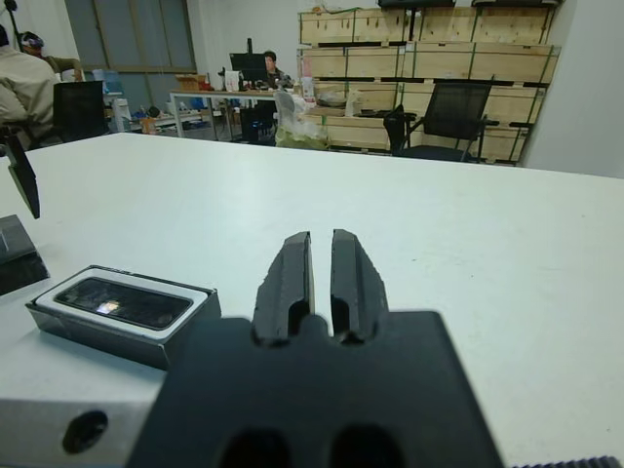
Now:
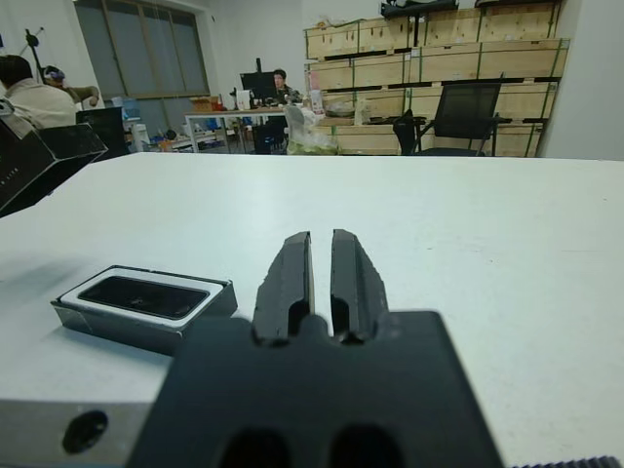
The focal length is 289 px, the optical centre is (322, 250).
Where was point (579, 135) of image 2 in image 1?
[562, 142]
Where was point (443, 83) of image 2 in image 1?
[435, 80]
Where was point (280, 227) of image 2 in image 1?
[267, 228]
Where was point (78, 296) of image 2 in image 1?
[54, 299]
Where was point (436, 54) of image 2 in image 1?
[430, 50]
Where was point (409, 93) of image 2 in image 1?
[401, 87]
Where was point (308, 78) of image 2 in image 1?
[300, 64]
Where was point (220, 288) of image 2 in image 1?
[205, 296]
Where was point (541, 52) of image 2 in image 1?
[532, 57]
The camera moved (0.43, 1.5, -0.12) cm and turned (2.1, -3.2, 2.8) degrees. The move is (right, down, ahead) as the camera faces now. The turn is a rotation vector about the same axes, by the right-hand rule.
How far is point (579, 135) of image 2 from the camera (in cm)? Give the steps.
Match in image 1: (562, 142)
Lens distortion: small
Without the rotation = (562, 142) rotated by (-2.1, 3.2, -2.8) degrees = (581, 137)
Disparity in x = 581 − 579 = 2 px, too small to triangulate
Depth by eye ≈ 188.8 cm
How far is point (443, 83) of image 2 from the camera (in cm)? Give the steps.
Match in image 1: (435, 80)
Lens distortion: small
Without the rotation = (435, 80) rotated by (-2.1, 3.2, -2.8) degrees = (443, 85)
Disparity in y = 85 − 83 = 2 px, too small to triangulate
Depth by eye ≈ 220.4 cm
